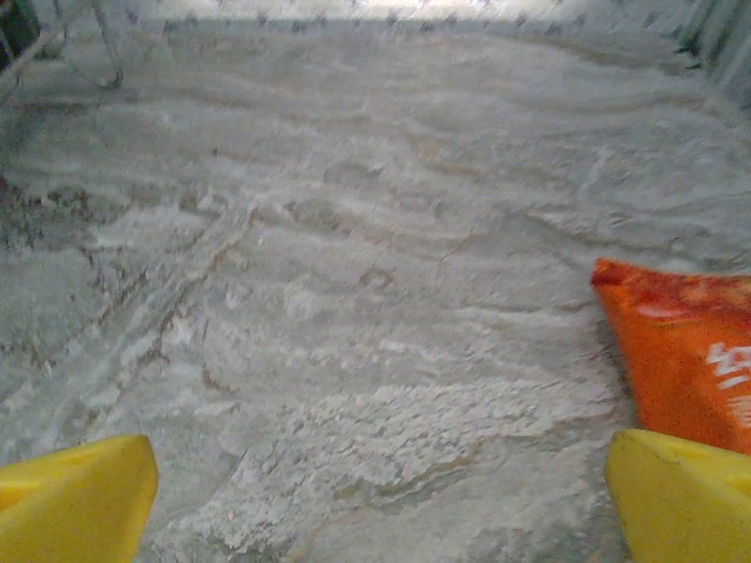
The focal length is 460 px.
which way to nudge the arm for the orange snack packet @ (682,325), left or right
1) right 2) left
1
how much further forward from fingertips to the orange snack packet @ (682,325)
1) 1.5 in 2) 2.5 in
2
